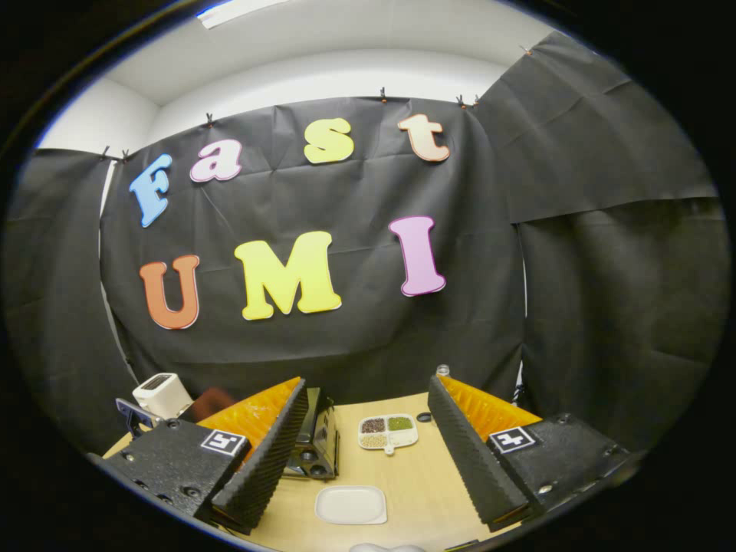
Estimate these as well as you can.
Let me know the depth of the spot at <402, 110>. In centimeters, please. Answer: About 86.2 centimeters.
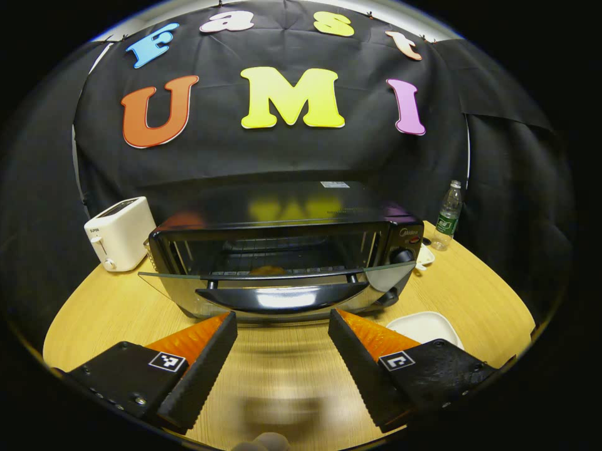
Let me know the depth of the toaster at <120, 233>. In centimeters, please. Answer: About 30.1 centimeters.
